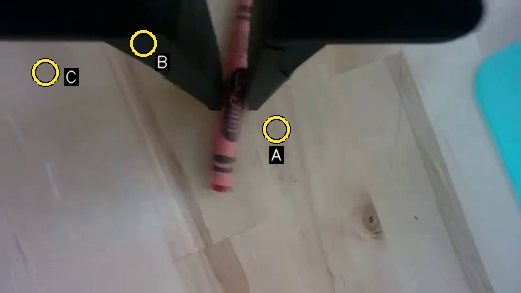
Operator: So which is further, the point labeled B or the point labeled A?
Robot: the point labeled A
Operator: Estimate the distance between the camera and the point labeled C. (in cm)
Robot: about 8.9 cm
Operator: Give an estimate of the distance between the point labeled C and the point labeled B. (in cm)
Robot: about 5.7 cm
